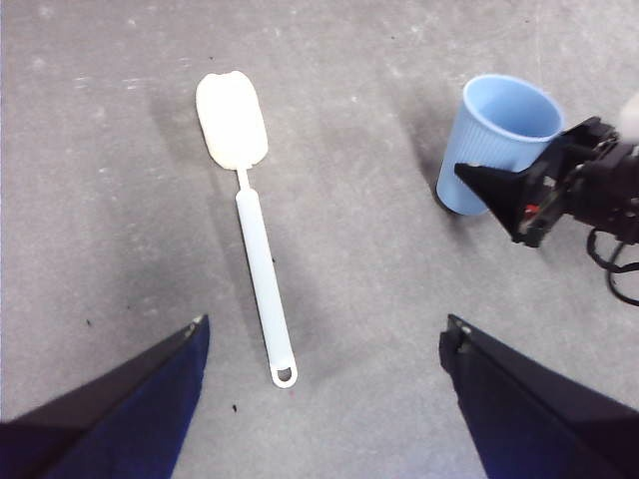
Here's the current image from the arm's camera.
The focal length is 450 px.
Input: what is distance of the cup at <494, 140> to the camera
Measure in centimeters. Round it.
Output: Approx. 36 cm
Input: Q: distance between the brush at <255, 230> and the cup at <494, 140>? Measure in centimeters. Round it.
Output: Approx. 21 cm
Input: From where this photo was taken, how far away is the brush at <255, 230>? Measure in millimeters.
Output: Approx. 376 mm
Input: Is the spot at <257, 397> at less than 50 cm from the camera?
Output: Yep
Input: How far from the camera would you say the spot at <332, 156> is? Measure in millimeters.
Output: Approx. 463 mm
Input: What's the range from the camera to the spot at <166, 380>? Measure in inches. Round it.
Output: Approx. 4 in
